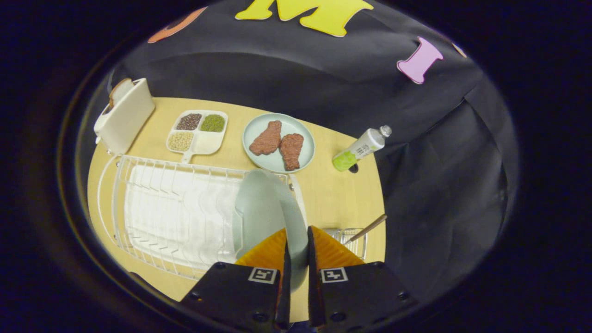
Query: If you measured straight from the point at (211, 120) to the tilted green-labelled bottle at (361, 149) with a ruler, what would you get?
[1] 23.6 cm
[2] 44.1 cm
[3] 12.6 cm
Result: [2] 44.1 cm
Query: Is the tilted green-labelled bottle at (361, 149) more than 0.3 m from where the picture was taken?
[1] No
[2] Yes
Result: [2] Yes
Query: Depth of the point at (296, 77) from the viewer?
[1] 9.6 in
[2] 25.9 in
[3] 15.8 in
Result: [3] 15.8 in
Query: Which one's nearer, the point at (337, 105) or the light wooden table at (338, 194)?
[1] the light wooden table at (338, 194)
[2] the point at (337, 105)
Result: [1] the light wooden table at (338, 194)
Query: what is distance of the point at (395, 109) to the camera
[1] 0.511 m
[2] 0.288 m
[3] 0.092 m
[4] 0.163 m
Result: [1] 0.511 m
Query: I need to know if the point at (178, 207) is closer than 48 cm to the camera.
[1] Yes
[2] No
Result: [1] Yes
